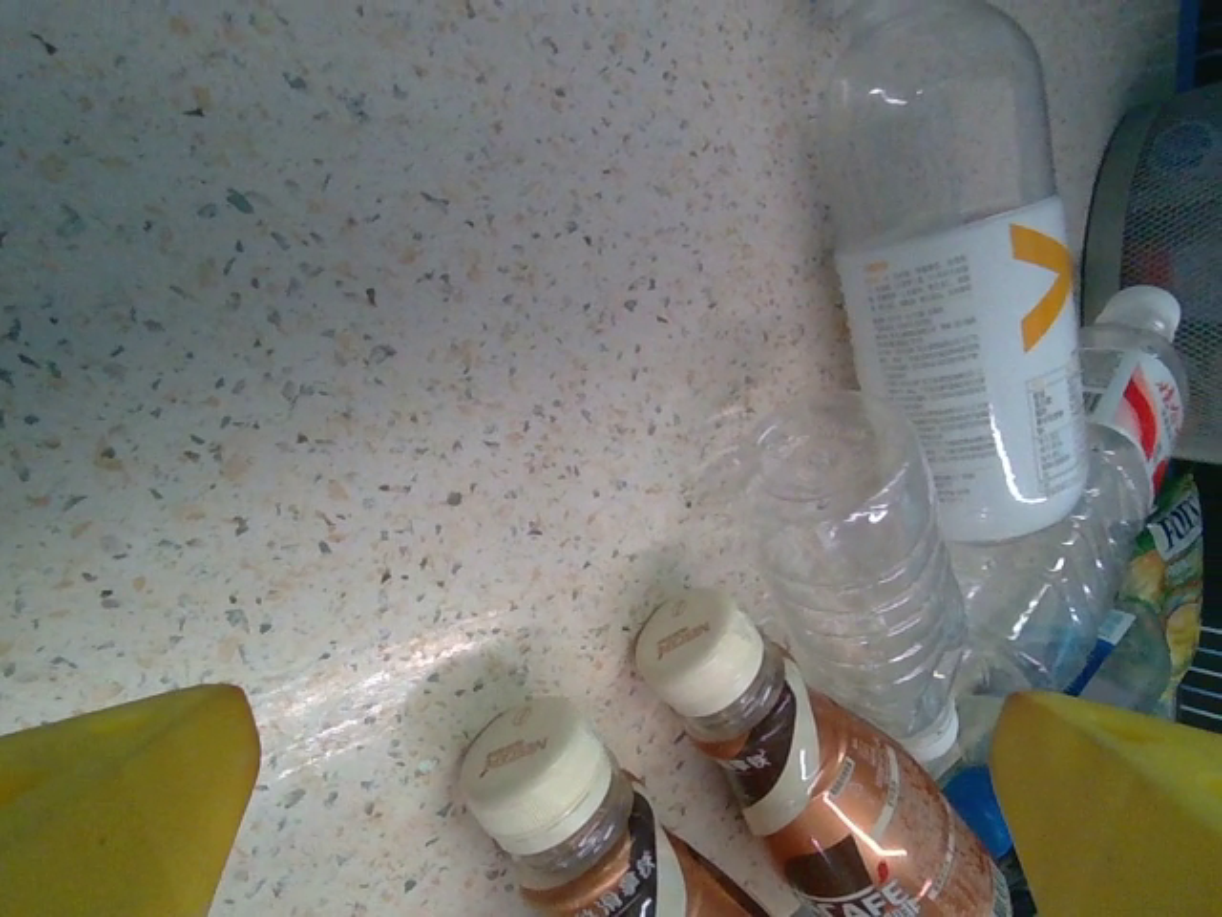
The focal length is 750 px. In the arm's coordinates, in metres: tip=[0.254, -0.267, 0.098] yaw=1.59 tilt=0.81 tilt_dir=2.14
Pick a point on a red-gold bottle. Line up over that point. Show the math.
Red-gold bottle: at (545, 788)
Spot straight below the gripper: (353, 593)
Offset right in the picture ≈ 0.028 m
Offset up in the picture ≈ -0.041 m
Picture right, in the arm's axes = (cos(yaw), sin(yaw)) = (cos(1.59), sin(1.59)) = (-0.019, 1.000)
Picture up, in the arm's axes = (-sin(yaw), cos(yaw)) = (-1.000, -0.019)
Move = offset right · picture right + offset up · picture up = 0.028 · (-0.019, 1.000) + (-0.041) · (-1.000, -0.019) = (0.040, 0.029) m
Goal = tip + move = (0.254, -0.267) + (0.040, 0.029) = (0.294, -0.238) m
Distance to move = √(0.040² + 0.029²) = 0.049 m
Lined up before the move (within 0.02 m)? 0.049 ≥ 0.02, so no
